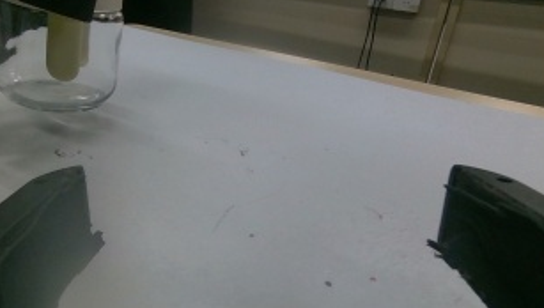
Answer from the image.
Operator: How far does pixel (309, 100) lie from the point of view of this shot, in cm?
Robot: Close to 37.5 centimeters.
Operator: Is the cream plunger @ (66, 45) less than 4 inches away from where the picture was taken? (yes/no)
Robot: no
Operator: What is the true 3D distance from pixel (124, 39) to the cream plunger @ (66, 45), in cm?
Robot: I get 31.0 centimeters.
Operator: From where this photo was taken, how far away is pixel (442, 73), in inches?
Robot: 57.8 inches, roughly.
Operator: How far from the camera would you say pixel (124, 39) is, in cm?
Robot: Approximately 51.9 centimeters.
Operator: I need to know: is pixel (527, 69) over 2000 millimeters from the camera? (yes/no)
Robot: no
